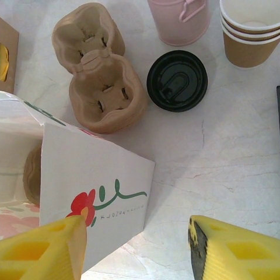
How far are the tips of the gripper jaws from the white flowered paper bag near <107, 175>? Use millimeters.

118 millimeters

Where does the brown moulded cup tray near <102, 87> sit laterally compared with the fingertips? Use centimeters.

left 5.4 centimeters

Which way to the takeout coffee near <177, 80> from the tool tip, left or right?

right

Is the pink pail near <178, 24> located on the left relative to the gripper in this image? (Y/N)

N

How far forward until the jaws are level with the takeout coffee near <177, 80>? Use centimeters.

29.6 centimeters

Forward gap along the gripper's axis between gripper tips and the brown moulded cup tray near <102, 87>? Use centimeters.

30.8 centimeters

